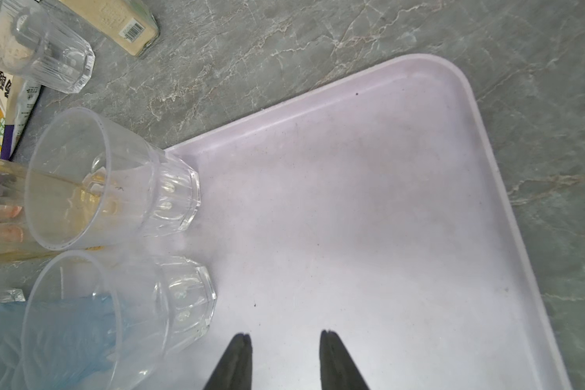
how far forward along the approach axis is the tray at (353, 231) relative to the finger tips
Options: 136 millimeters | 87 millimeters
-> 87 millimeters
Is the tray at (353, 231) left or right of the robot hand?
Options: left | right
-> right
